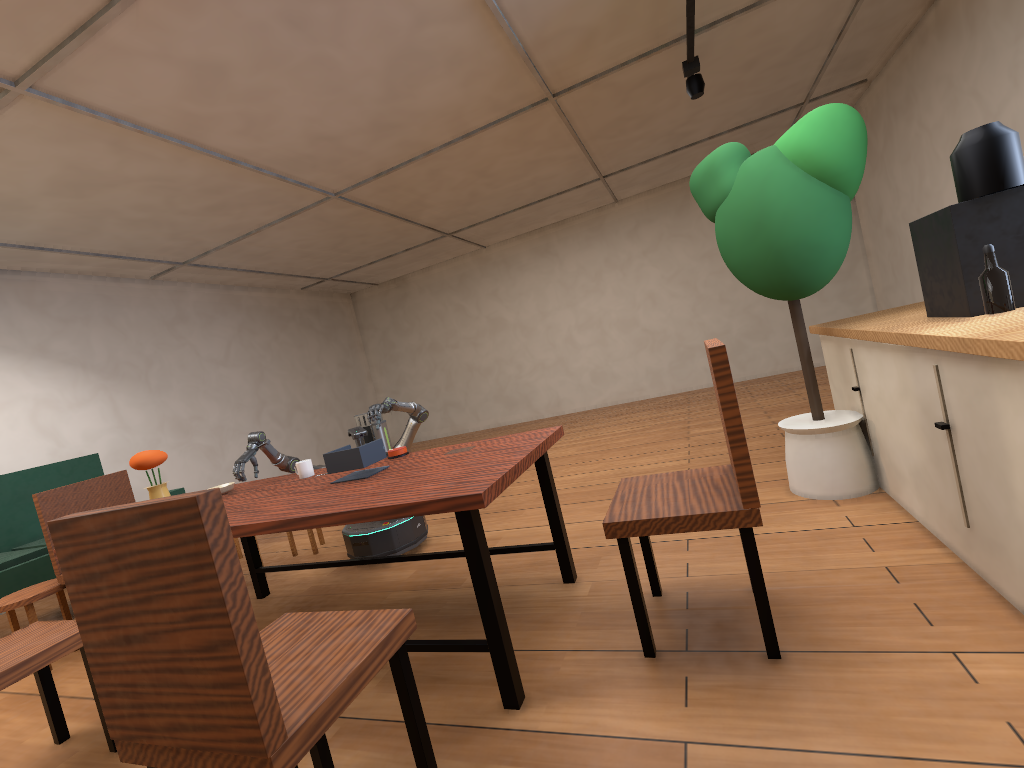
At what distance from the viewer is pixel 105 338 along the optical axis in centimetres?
550.7

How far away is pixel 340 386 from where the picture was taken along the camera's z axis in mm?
8893

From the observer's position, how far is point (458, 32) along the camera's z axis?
118.95 inches

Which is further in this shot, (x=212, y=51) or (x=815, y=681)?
(x=212, y=51)

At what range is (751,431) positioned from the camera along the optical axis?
435.7cm

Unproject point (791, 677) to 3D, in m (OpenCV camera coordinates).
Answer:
(0.857, 0.900, 1.458)

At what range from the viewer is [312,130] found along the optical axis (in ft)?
12.141

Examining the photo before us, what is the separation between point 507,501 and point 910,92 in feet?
18.201

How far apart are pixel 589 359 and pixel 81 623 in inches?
295.78

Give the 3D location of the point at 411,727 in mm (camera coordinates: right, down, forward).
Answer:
(-283, 966, 1337)

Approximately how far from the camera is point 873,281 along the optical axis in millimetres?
6583

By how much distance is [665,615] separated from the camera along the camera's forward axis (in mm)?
1921

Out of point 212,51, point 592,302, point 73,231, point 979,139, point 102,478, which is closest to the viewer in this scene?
point 979,139

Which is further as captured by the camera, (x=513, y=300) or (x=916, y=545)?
(x=513, y=300)

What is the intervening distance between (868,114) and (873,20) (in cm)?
192.3

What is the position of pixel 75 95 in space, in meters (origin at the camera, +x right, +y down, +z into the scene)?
(-2.551, -1.686, 2.779)

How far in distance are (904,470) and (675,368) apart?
5591 mm

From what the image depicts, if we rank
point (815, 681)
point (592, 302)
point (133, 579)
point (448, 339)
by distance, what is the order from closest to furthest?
1. point (133, 579)
2. point (815, 681)
3. point (592, 302)
4. point (448, 339)

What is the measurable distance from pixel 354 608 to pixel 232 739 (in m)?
1.867

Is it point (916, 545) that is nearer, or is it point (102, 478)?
point (916, 545)

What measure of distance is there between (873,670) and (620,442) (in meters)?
3.791

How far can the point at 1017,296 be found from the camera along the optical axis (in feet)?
5.616

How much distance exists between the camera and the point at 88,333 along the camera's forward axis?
5.363m
